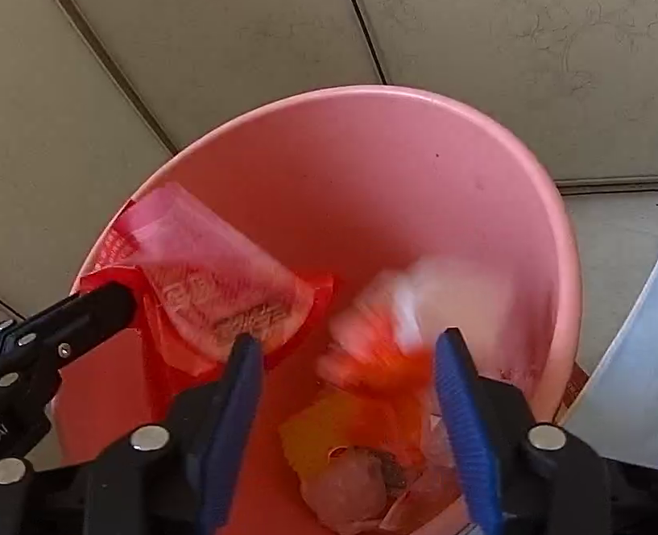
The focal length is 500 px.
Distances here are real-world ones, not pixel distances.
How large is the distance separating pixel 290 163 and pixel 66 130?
46.7cm

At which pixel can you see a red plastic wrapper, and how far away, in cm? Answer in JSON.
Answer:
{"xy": [215, 288], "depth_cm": 18.8}

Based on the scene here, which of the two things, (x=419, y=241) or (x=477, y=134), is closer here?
(x=477, y=134)

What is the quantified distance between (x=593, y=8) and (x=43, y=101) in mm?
659

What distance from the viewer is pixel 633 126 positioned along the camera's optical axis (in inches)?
20.61

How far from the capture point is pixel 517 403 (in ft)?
0.30

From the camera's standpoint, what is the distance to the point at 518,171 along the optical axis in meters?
0.17

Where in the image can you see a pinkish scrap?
[352,491]

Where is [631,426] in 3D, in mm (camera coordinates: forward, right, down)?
(115, 83, 47)

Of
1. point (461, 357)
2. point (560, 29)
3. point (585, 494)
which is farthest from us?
point (560, 29)

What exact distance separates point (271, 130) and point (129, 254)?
10.4 cm

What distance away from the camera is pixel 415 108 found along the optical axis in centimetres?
21.2

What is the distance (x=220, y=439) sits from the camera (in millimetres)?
86

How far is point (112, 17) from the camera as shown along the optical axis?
0.56 meters

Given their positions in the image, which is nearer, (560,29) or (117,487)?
(117,487)

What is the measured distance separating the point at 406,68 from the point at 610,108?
10.19 inches

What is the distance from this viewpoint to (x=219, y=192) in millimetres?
265

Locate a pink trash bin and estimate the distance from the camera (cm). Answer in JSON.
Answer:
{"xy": [506, 186], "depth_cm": 18.5}

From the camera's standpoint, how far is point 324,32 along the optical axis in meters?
0.53

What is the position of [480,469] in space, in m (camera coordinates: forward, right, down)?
(0.079, 0.026, 0.036)
